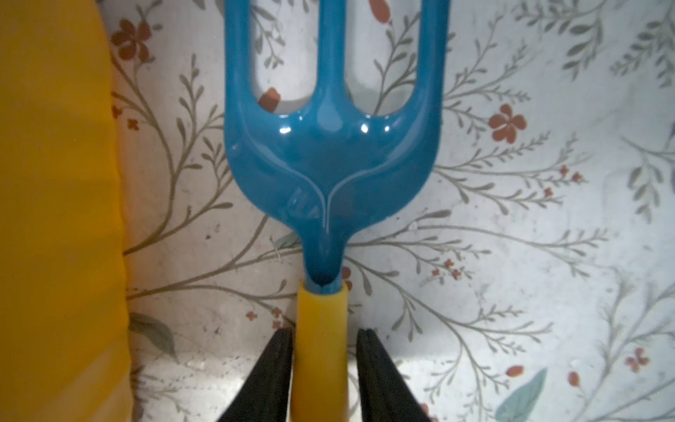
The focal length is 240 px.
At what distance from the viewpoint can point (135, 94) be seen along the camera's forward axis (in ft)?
0.273

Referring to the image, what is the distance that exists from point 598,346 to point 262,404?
0.513ft

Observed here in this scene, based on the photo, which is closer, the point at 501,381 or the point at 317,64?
the point at 317,64

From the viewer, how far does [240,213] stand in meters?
0.091

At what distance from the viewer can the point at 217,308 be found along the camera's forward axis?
9.6cm

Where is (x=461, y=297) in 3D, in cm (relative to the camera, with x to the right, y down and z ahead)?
(5.9, 3.7, 10.4)

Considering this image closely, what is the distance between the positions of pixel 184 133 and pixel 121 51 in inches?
1.25

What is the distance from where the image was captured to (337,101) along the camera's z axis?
0.085 metres

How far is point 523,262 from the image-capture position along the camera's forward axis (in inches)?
4.09

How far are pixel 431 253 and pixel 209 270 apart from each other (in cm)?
9.0

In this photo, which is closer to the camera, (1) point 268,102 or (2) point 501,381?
(1) point 268,102

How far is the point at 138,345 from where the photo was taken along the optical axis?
9.5 centimetres

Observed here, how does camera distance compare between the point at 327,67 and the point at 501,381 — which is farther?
the point at 501,381

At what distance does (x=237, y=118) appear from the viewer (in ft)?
0.273

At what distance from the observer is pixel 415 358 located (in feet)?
0.348

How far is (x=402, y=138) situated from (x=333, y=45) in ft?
0.129

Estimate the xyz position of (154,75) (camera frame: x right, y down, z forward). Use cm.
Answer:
(-6.1, -4.3, 8.3)
